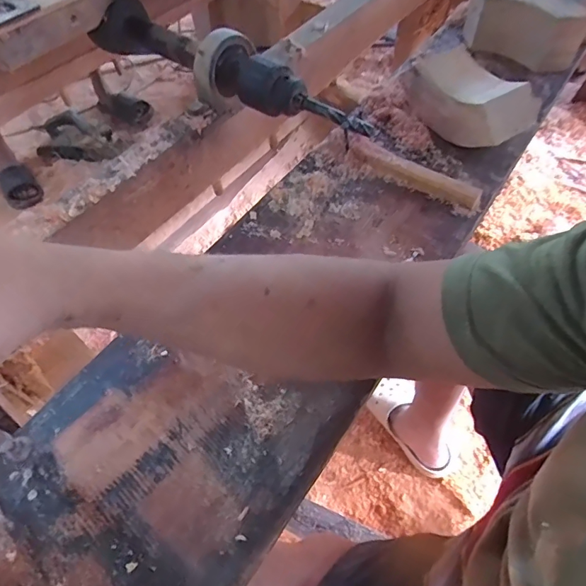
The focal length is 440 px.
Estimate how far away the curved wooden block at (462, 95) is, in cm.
57.0
